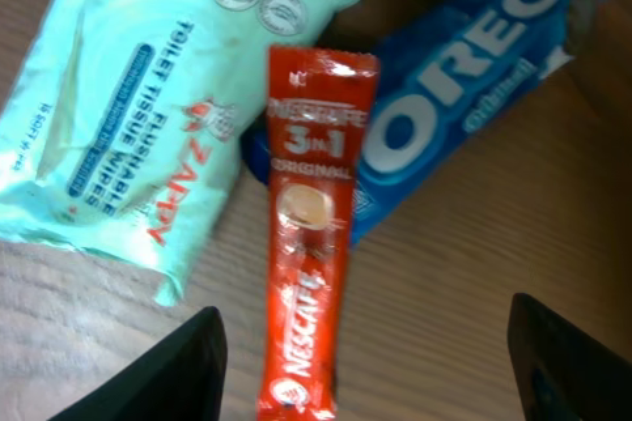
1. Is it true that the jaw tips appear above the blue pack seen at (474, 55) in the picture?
Nope.
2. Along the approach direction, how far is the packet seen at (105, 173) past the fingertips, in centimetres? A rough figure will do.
Looks like 4 centimetres.
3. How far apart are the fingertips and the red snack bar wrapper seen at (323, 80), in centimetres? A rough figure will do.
That's about 7 centimetres.
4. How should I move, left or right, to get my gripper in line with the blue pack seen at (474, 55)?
My answer: right.
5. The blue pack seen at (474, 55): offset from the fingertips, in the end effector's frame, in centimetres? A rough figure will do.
In the end effector's own frame, reaching the blue pack seen at (474, 55) takes a move of 4 centimetres to the right, 5 centimetres up and 8 centimetres forward.
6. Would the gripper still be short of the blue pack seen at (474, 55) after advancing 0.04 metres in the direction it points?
yep
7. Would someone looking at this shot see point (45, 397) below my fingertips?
Yep.
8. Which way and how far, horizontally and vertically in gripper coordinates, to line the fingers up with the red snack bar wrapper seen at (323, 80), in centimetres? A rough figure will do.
Shift 1 centimetre to the left and 5 centimetres up.
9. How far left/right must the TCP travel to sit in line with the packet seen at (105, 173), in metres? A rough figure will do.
My estimate is 0.07 metres to the left.
